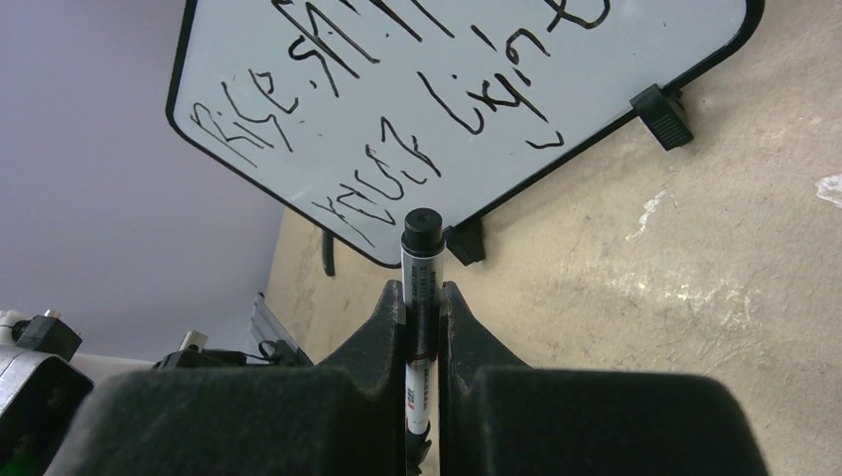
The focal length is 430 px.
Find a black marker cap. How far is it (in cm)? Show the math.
Pixel: (422, 238)
Edge pixels: (422, 208), (422, 254)
Size in the image = 254 - 208 = 46 px
True size ≈ 1.1 cm
Distance from the camera = focal length × true size / size in the image = 430 × 1.1 / 46 = 10.3 cm
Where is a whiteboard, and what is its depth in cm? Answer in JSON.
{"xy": [384, 108], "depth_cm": 24.4}
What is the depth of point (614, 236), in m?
0.23
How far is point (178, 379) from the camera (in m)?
0.03
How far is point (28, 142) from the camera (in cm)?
60.6
